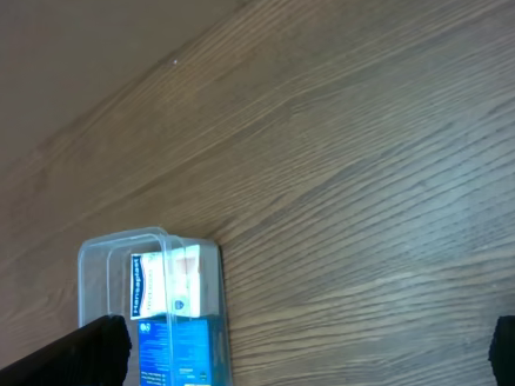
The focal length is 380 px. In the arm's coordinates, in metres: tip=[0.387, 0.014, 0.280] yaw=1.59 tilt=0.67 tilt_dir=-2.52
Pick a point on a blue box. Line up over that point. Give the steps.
Blue box: at (199, 367)
Spot straight below the gripper: (432, 266)
Offset right in the picture ≈ -0.240 m
Offset up in the picture ≈ -0.114 m
Picture right, in the arm's axes = (cos(yaw), sin(yaw)) = (cos(1.59), sin(1.59)) = (-0.019, 1.000)
Picture up, in the arm's axes = (-sin(yaw), cos(yaw)) = (-1.000, -0.019)
Move = offset right × picture right + offset up × picture up = -0.240 × (-0.019, 1.000) + (-0.114) × (-1.000, -0.019) = (0.119, -0.238) m
Target = tip + move = (0.387, 0.014) + (0.119, -0.238) = (0.506, -0.224) m
Distance to move = √(0.119² + (-0.238)²) = 0.266 m
Lined up to begin with (within 0.02 m)? 0.266 ≥ 0.02, so no
